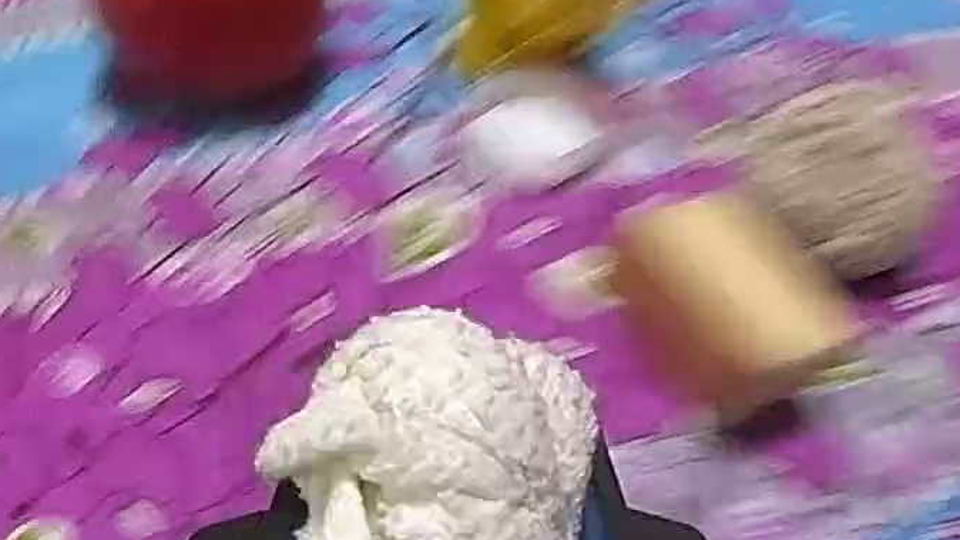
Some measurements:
**Of the statements the grey-brown wad at x=856, y=177 is nearer or the crumpled white paper wad at x=443, y=512 is nearer, regarding closeness to the lens, which one holds?
1: the grey-brown wad is nearer
2: the crumpled white paper wad is nearer**
2

**If the photo is revealed on screen with an upward wipe, which of the white cap at x=529, y=134 or the crumpled white paper wad at x=443, y=512 shows up first?
1: the crumpled white paper wad
2: the white cap**
1

**Gust hitting the grey-brown wad at x=856, y=177 on its centre-facing side: would it move right or left in the photo?
1: left
2: right**
2

**Numbering them 1 and 2 from the right in this photo, which gets number 1, the grey-brown wad at x=856, y=177 or the white cap at x=529, y=134?
1: the grey-brown wad
2: the white cap**
1

**Poking the tan block at x=735, y=312 so it moves toward the image's vertical centre line: right or left side?
1: left
2: right**
2

